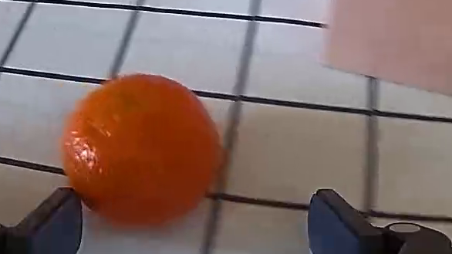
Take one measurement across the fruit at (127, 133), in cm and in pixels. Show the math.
Real span: about 4.4 cm
Edge pixels: (92, 91), (190, 209)
Span in the image = sqrt((190 - 92)^2 + (209 - 91)^2) = 153 px
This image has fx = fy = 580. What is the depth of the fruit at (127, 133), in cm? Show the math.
Distance = focal length * real span / span in the image = 580 * 4.4 / 153 = 16.7 cm
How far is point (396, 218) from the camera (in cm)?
16.8
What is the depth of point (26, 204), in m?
0.18
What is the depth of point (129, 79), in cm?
16.7
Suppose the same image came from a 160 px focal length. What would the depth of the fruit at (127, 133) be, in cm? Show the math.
Distance = focal length * real span / span in the image = 160 * 4.4 / 153 = 4.6 cm
